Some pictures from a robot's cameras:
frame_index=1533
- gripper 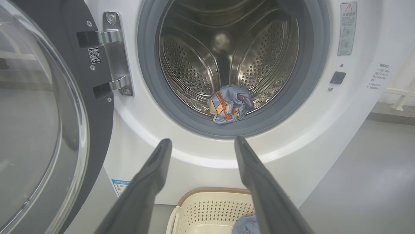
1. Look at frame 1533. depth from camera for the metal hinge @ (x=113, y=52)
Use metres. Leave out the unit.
0.262
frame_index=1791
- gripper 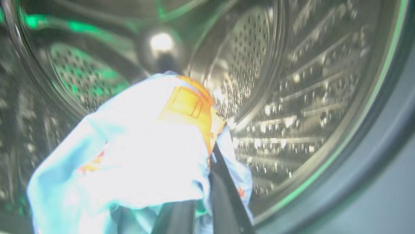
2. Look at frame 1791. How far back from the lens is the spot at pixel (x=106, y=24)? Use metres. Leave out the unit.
0.279
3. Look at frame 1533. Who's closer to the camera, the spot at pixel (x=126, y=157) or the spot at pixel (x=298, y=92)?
spot at pixel (x=298, y=92)
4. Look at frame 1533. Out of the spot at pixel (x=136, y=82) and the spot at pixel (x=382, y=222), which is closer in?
spot at pixel (x=136, y=82)
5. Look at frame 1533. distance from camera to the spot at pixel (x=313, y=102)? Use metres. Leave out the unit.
0.328
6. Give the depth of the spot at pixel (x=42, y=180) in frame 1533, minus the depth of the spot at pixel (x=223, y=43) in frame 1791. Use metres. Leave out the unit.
-0.137
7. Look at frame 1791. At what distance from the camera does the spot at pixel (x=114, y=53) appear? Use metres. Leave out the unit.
0.308
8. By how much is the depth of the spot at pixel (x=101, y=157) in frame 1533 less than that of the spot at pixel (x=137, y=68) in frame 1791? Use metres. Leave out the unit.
0.045
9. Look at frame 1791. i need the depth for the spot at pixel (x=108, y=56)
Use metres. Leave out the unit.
0.309
